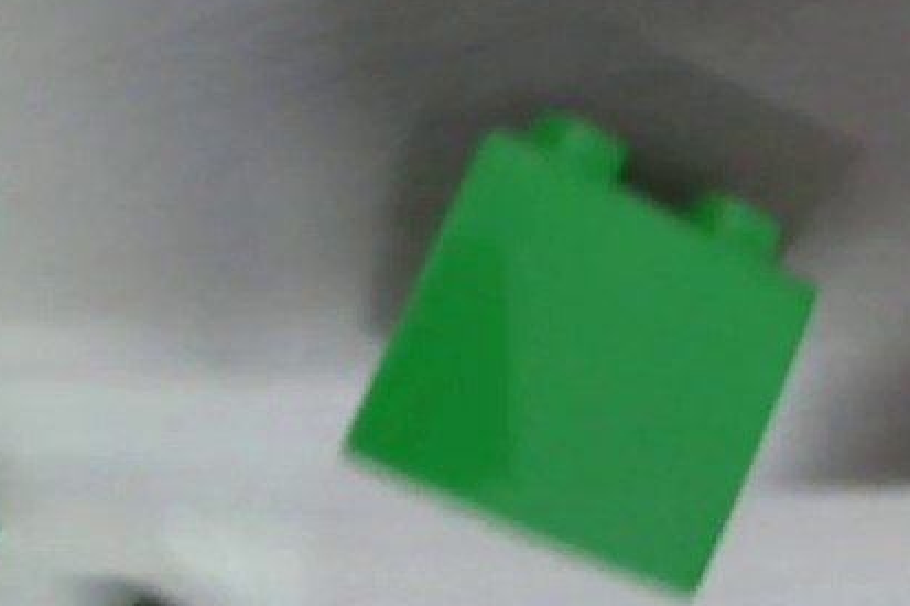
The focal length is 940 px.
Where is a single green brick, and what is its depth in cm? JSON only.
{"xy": [580, 375], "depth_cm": 7.1}
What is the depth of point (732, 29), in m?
0.077
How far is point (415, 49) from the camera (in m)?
0.083
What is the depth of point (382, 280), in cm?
9.9
